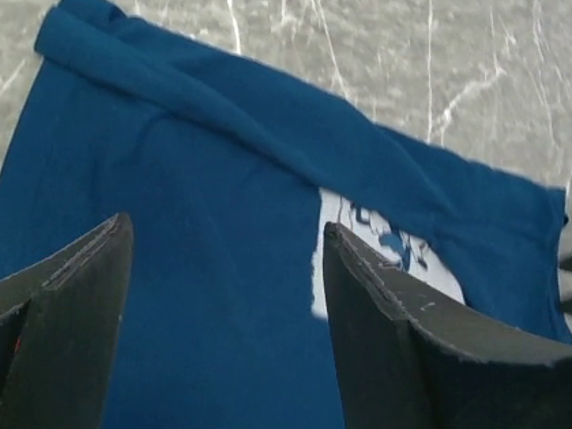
Lining my fingers up with the blue cloth near (169, 130) takes a sideways move of 57 millimeters to the left.
Only counting the approach direction, the blue cloth near (169, 130) is forward of the fingertip plane by 202 millimeters.
